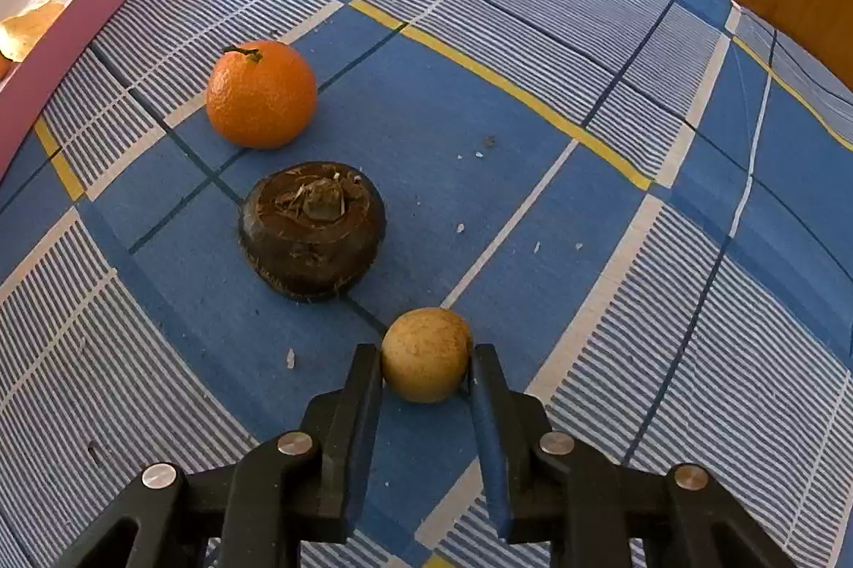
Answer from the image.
| the small tan round fruit at pixel [425, 351] compared to the orange, nearer | small tan round fruit |
| the small tan round fruit at pixel [425, 351] width across (inches) | 1 |
| the dark brown fruit at pixel [312, 228] distance to camera (inches) | 5 |
| Euclidean distance the small tan round fruit at pixel [425, 351] to the dark brown fruit at pixel [312, 228] (inches) | 2 |
